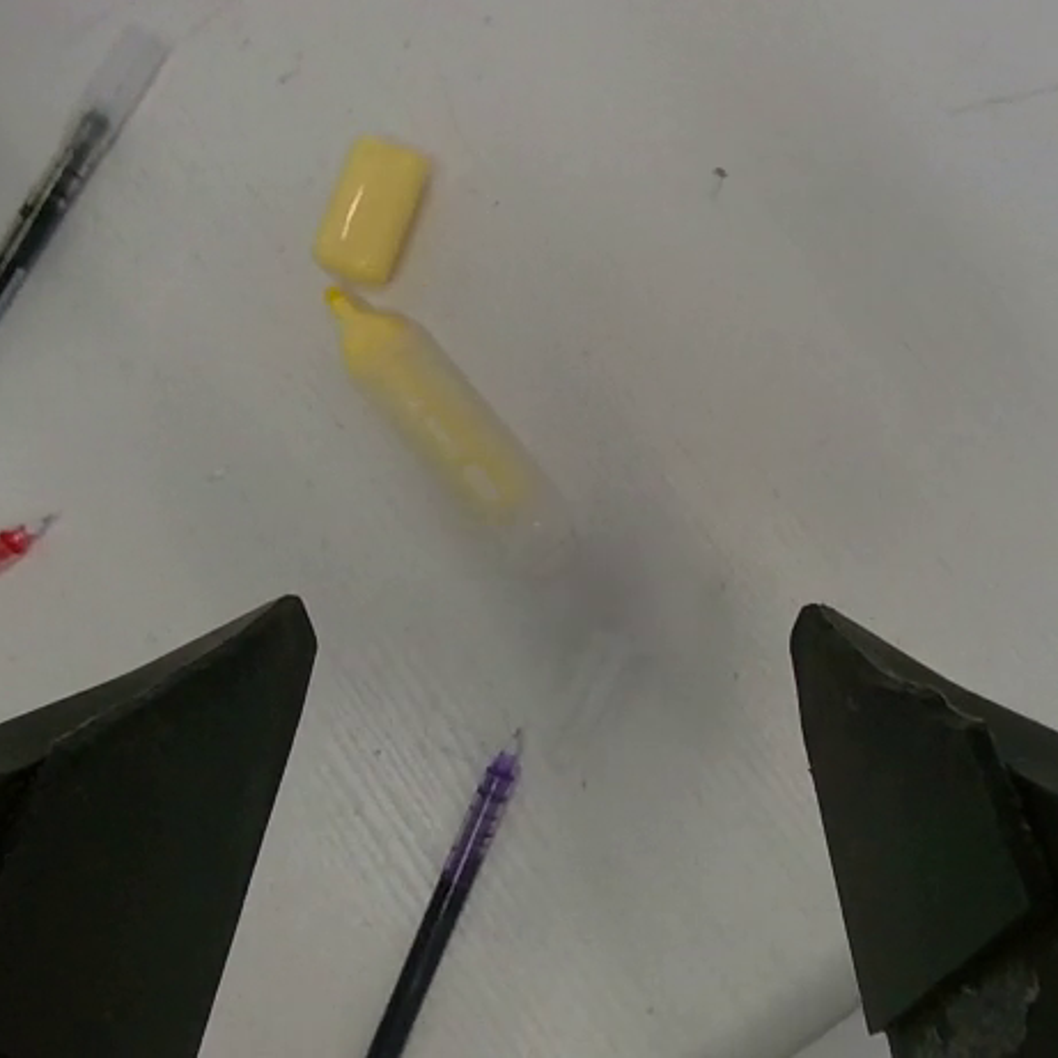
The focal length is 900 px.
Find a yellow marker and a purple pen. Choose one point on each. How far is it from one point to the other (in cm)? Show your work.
Yellow marker: pixel (382, 184), depth ≈ 26.2 cm
Purple pen: pixel (499, 781), depth ≈ 26.1 cm
Gap across the image ≈ 17.8 cm
Depth gap = 26.2 − 26.1 = 0.1 cm
Total distance = √(gap across the image² + depth gap²) = √(17.8² + 0.1²) = 17.8 cm
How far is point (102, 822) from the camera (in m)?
0.09
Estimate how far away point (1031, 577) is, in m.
0.26
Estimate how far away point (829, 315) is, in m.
0.27
